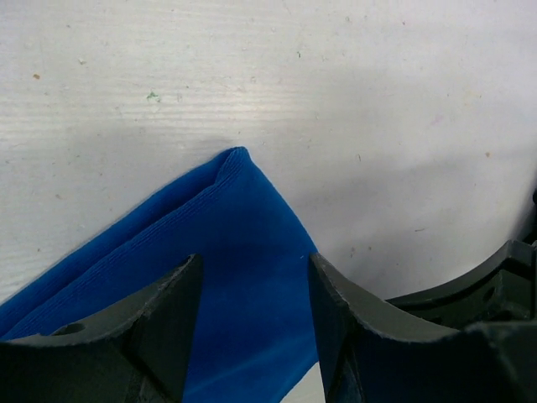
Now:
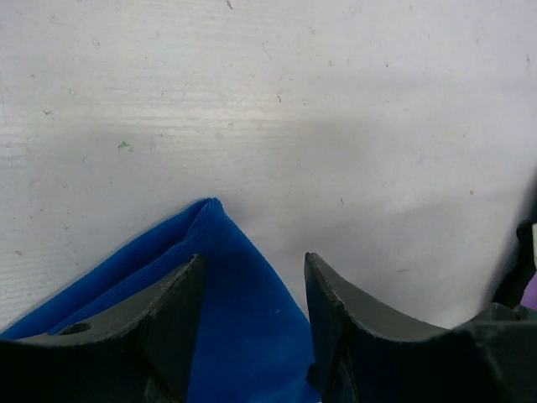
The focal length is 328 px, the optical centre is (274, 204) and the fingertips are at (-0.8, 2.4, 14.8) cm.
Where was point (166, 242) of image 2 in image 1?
[198, 185]
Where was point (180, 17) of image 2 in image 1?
out of view
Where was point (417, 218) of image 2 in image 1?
[433, 178]
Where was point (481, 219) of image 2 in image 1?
[497, 182]
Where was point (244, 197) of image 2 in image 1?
[266, 151]
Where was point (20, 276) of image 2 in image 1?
[59, 219]
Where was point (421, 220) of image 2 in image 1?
[438, 180]
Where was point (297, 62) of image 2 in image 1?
[315, 18]
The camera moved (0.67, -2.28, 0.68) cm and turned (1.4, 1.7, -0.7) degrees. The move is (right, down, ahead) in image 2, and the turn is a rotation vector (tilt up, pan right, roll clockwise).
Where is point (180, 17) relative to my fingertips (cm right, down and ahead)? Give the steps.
Same point in image 1: out of view, so can't triangulate
Depth by eye ≈ 15.6 cm
Right of the camera = (x - centre x) × depth / focal length = (180 - 274) × 15.6 / 328 = -4.5 cm
Down from the camera = (y - centre y) × depth / focal length = (17 - 204) × 15.6 / 328 = -8.9 cm
Offset = (right, down, depth) - fingertips = (-4.5, -8.9, 15.6) - (-0.8, 2.4, 14.8) = (-3.7, -11.3, 0.8) cm
Between the fingers? no
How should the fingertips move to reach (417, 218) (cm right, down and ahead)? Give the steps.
Same point in image 1: (433, 178)
Lens distortion: small
Without the rotation = (433, 178) rotated by (-1.4, -1.7, 0.7) degrees = (421, 188)
Parallax in y = 188 - 218 = -30 px
Pixels from centre = 188 - 204 = -16 px
Depth = (focal length × move down - pixels from centre × move ahead) / parallax = (328 × (-2.28) - (-16) × 0.68) / (-30) = (-747.84 - (-10.88)) / (-30) = -736.96 / (-30) = 24.6 cm
Right of the camera = (x - centre x) × depth / focal length = (417 - 274) × 24.6 / 328 = 10.7 cm
Down from the camera = (y - centre y) × depth / focal length = (218 - 204) × 24.6 / 328 = 1.1 cm
Offset = (right, down, depth) - fingertips = (10.7, 1.1, 24.6) - (-0.8, 2.4, 14.8) = (11.5, -1.3, 9.8) cm
Between the fingers? no
